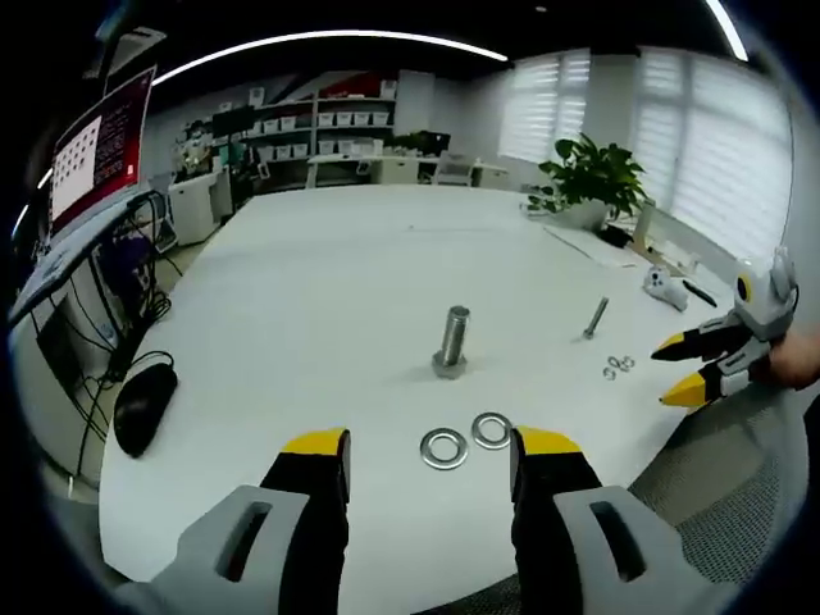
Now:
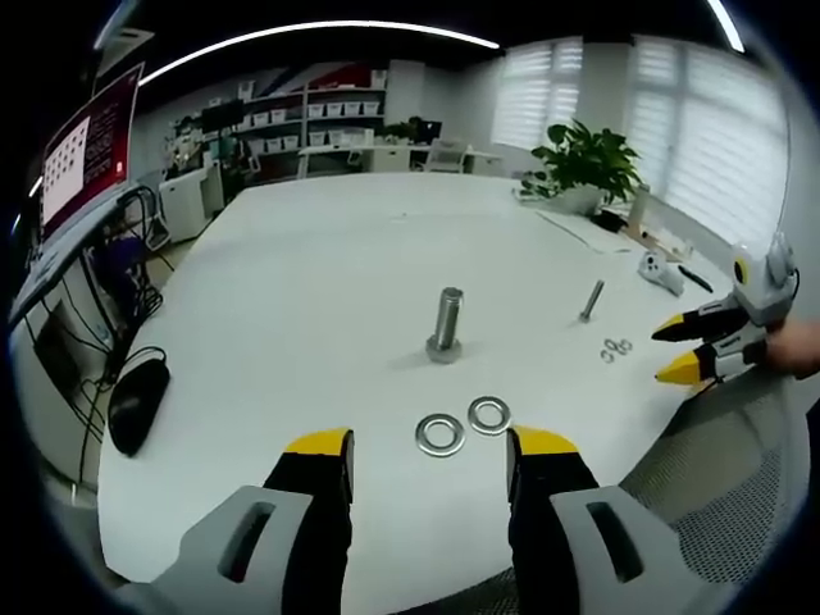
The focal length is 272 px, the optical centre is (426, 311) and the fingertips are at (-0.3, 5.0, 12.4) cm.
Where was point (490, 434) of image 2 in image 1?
[492, 449]
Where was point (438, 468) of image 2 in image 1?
[442, 480]
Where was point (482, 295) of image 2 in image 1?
[488, 312]
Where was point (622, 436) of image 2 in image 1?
[622, 449]
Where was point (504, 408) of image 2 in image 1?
[506, 423]
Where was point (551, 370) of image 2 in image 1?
[554, 387]
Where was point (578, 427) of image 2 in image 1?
[579, 442]
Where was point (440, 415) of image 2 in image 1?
[444, 430]
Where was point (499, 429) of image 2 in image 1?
[501, 444]
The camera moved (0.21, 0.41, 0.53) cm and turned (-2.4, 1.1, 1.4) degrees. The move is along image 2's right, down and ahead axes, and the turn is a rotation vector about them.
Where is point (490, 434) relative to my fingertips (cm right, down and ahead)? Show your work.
In image 1: (492, 449)
Lens distortion: too large to triangulate
Depth ~ 19.1 cm
Right of the camera ~ 5.0 cm
Down from the camera ~ 9.5 cm
Offset = (right, down, depth) - fingertips = (5.0, 9.5, 19.1) - (-0.3, 5.0, 12.4) = (5.3, 4.5, 6.7) cm
Is that point where the fingertips would close? no
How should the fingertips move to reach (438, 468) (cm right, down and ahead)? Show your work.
In image 1: (442, 480)
Lens distortion: too large to triangulate
Depth ~ 16.8 cm
Right of the camera ~ 0.9 cm
Down from the camera ~ 11.0 cm
Offset = (right, down, depth) - fingertips = (0.9, 11.0, 16.8) - (-0.3, 5.0, 12.4) = (1.2, 6.0, 4.4) cm
Is that point where the fingertips would close? no
